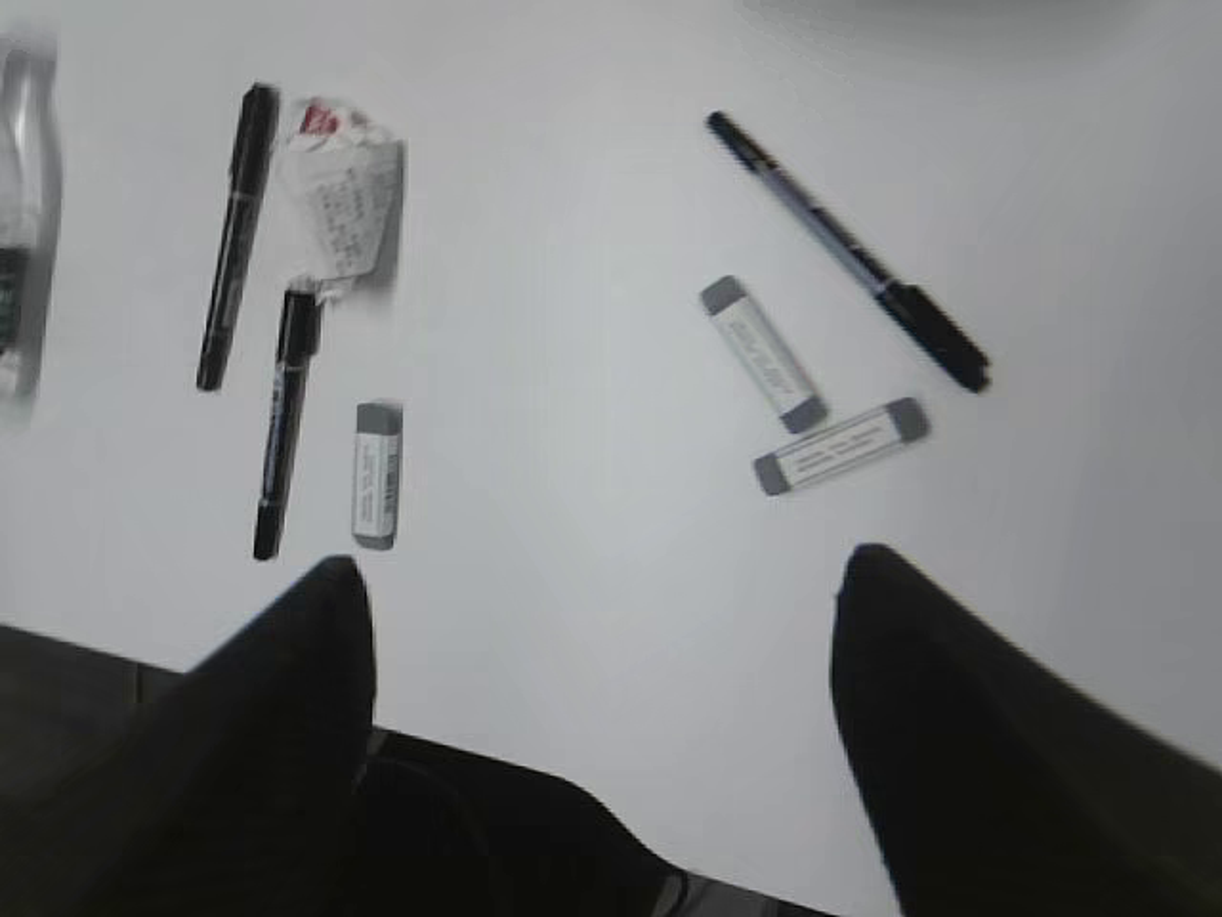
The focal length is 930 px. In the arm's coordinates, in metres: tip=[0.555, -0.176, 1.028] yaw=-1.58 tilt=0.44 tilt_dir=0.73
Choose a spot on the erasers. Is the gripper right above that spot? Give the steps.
Erasers: pixel (766, 352)
Going straight down, the gripper lands at: (788, 426)
Offset right in the image ≈ -0.009 m
Offset up in the image ≈ 0.028 m
Image right, in the arm's axes = (cos(yaw), sin(yaw)) = (cos(-1.58), sin(-1.58)) = (-0.009, -1.000)
Image up, in the arm's axes = (-sin(yaw), cos(yaw)) = (1.000, -0.009)
Move = offset right × image right + offset up × image up = -0.009 × (-0.009, -1.000) + 0.028 × (1.000, -0.009) = (0.028, 0.009) m
New position = tip + move = (0.555, -0.176) + (0.028, 0.009) = (0.583, -0.167) m
Distance to move = √(0.028² + 0.009²) = 0.029 m
Lined up (within 0.02 m)? 0.029 ≥ 0.02, so no
